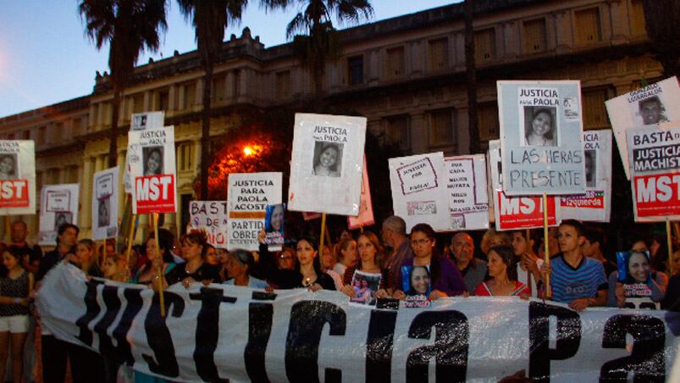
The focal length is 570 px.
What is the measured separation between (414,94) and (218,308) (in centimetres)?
2544

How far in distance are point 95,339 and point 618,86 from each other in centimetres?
2442

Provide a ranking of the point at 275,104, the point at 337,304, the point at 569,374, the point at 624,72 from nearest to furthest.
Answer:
the point at 569,374 < the point at 337,304 < the point at 624,72 < the point at 275,104

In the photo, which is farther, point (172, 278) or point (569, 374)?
point (172, 278)

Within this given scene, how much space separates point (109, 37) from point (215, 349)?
21009 mm

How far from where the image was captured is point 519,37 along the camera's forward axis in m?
27.1

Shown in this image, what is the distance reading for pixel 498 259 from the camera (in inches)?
187

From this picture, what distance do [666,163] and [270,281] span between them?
419 cm

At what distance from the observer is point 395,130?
30.2 meters

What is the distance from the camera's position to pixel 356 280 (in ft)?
16.1

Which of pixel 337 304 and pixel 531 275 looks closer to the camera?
pixel 337 304

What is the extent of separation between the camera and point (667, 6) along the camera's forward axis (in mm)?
9484

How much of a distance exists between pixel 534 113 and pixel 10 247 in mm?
6221

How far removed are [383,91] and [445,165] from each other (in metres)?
22.2

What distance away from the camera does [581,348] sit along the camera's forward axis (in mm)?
4027

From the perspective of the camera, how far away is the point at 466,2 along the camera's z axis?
15.2 meters

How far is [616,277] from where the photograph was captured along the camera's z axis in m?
4.68

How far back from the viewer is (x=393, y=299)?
4.59 m

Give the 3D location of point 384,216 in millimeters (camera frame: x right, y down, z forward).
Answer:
(1760, 980, 22312)

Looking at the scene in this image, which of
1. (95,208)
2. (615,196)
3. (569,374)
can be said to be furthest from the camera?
(615,196)

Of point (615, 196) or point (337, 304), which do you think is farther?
point (615, 196)

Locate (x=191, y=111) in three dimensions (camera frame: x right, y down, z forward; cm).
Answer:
(-946, -511, 3631)

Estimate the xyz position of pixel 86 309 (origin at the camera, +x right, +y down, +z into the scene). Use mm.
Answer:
(-2698, 1259, 6062)
